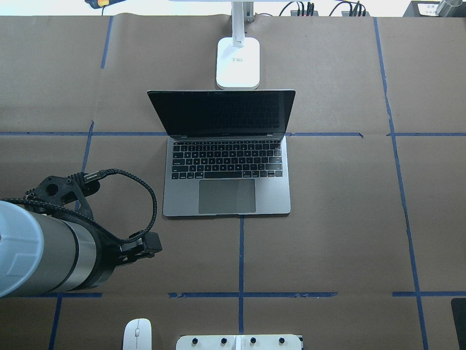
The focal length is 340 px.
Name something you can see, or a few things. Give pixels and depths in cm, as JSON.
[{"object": "white computer mouse", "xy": [138, 332], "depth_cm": 70.7}, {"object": "silver metal cylinder", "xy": [444, 7], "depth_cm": 107.7}, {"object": "yellow black tool", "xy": [96, 4], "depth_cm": 119.1}, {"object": "black cables and plugs", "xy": [356, 9], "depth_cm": 113.3}, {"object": "white desk lamp", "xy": [238, 56], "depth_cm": 96.1}]
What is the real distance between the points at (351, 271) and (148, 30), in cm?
87.8
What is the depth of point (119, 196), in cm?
83.1
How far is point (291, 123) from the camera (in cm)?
90.8
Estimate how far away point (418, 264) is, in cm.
78.6
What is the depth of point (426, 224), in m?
0.82
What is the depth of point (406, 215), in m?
0.82
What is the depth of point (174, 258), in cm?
78.5
